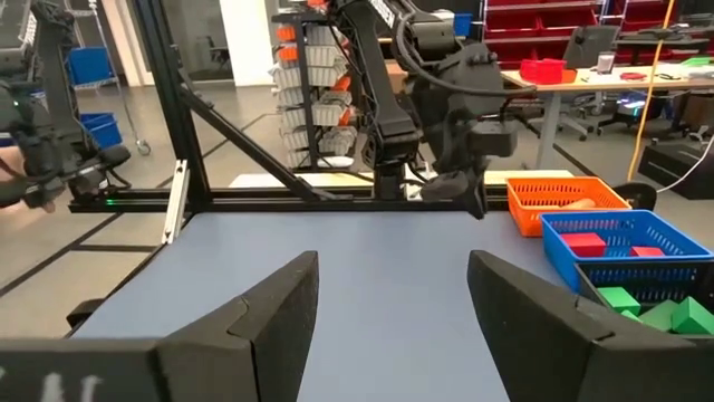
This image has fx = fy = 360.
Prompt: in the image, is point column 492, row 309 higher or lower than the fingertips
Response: In the image, point column 492, row 309 appears lower than the fingertips.

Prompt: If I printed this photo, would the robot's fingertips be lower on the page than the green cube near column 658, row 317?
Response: No.

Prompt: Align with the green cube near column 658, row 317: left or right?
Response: The answer is right.

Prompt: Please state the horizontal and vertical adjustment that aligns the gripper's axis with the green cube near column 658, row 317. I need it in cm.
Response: The gripper should go 30.6 centimeters to the right and 19.0 centimeters down.

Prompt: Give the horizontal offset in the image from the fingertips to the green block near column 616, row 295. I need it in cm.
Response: 26.5 centimeters to the right.

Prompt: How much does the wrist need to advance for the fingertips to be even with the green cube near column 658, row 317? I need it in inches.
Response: 8.5 inches forward.

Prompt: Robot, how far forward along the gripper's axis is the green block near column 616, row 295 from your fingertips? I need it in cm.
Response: 22.8 centimeters forward.

